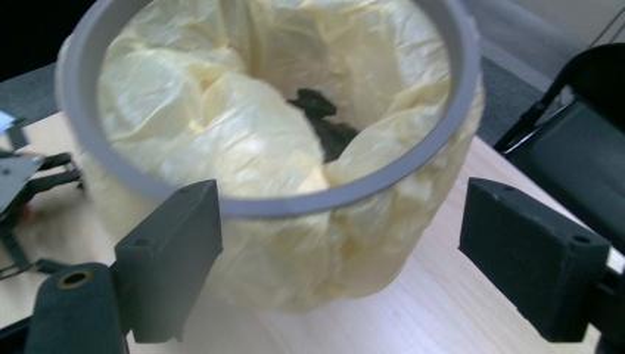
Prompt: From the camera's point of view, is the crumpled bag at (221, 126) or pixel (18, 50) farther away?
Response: pixel (18, 50)

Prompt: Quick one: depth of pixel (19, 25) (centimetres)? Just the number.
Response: 108.0

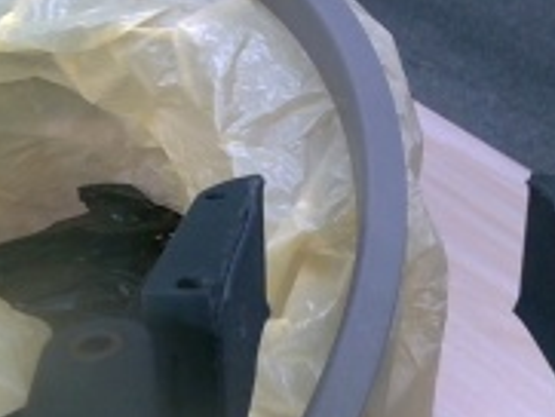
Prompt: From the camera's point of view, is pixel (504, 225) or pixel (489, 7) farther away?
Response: pixel (489, 7)

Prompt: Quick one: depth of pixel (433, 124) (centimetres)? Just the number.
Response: 46.0

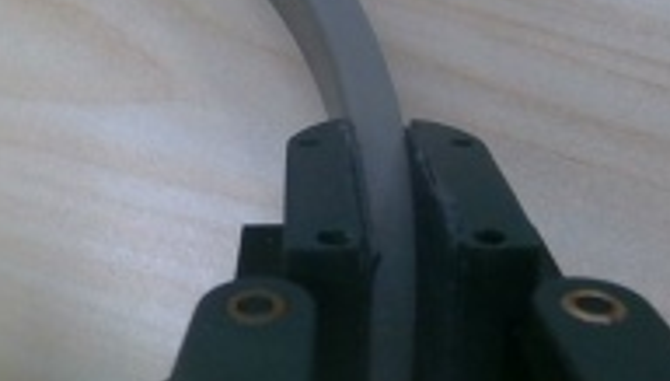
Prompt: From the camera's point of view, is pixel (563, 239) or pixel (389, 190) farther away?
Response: pixel (563, 239)

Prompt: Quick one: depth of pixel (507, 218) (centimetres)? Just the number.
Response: 7.7

